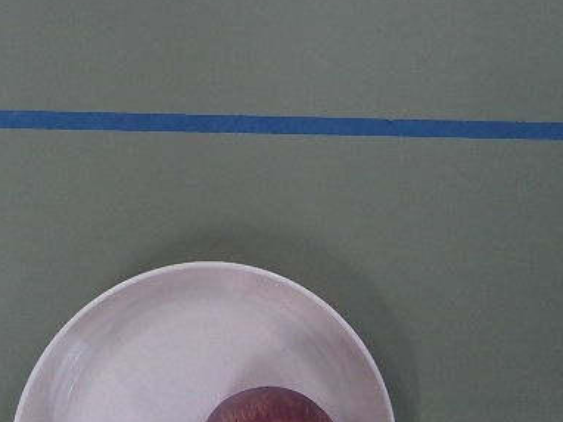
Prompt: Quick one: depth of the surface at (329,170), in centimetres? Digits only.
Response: 39.2

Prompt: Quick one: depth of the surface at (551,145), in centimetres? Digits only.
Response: 41.0

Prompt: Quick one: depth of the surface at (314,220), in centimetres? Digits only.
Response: 39.2

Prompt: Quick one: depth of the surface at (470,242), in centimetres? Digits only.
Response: 40.5

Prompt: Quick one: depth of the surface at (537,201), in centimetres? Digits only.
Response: 41.0

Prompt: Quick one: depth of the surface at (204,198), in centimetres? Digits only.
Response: 38.3

